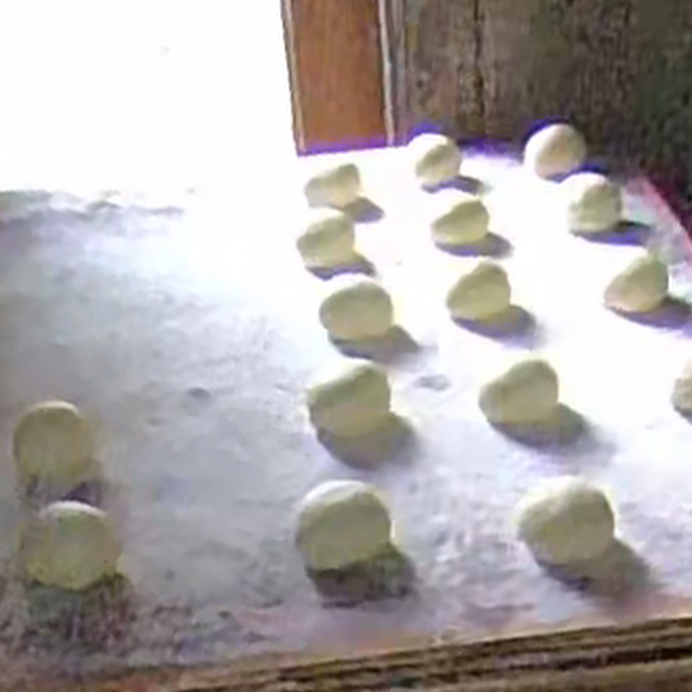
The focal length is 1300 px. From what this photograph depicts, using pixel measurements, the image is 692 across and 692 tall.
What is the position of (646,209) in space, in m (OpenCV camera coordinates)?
(0.156, -0.070, 0.684)

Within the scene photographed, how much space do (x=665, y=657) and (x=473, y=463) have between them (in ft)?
0.375

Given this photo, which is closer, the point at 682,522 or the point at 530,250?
the point at 682,522

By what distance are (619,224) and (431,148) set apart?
127 mm

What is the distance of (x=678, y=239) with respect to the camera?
67.5cm

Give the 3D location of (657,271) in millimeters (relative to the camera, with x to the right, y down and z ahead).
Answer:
(146, -35, 614)

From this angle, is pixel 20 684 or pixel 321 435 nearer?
pixel 20 684

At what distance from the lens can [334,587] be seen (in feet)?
1.447

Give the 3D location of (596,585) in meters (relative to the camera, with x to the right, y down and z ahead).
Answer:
(0.084, 0.080, 0.431)

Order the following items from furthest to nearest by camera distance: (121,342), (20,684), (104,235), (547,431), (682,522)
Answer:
(104,235), (121,342), (547,431), (682,522), (20,684)

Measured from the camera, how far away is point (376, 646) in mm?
414

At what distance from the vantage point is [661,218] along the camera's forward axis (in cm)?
68.7

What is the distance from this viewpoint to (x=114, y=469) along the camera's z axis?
514 mm

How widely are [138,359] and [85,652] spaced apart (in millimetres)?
202

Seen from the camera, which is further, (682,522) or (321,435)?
(321,435)

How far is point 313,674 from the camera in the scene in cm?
41.4

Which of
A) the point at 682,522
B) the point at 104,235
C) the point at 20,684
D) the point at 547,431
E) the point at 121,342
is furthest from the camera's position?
the point at 104,235

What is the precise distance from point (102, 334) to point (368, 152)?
22.0 centimetres

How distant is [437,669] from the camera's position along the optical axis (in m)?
0.417

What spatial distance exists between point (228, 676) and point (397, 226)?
0.340 metres

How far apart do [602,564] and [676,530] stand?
3.4 centimetres

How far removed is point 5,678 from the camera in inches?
16.45

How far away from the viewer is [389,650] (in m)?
0.413
